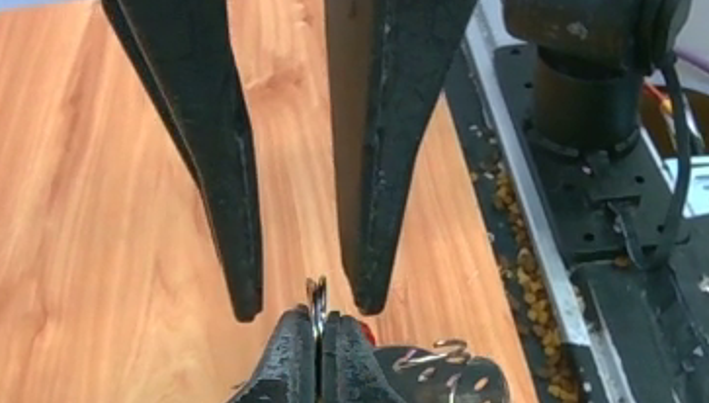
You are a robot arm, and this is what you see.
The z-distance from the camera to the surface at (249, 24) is 65.3 cm.
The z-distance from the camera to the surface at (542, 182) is 49.3 cm.
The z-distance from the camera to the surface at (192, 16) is 12.4 cm.
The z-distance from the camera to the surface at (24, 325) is 45.0 cm.
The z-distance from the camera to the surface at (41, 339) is 44.3 cm.
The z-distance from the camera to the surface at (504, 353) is 41.7 cm.
